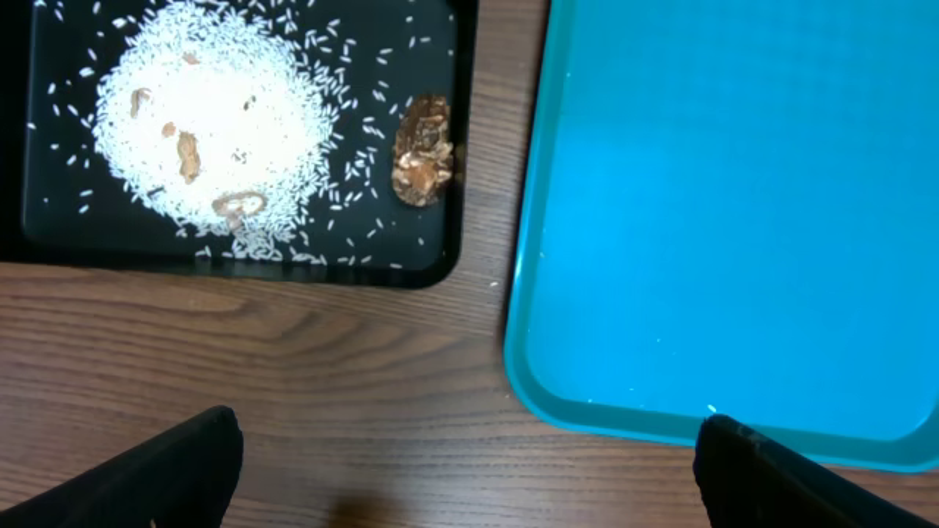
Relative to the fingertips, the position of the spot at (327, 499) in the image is lower.
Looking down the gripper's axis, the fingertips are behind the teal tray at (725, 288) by 19 centimeters.
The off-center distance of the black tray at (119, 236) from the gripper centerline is 21 centimeters to the left.
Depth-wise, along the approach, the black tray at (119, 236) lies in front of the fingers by 18 centimeters.
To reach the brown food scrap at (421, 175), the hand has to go left.
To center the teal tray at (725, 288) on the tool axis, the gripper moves 16 centimeters to the right and 7 centimeters down.
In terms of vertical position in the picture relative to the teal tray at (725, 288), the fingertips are further down.
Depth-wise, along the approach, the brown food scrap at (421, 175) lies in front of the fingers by 19 centimeters.
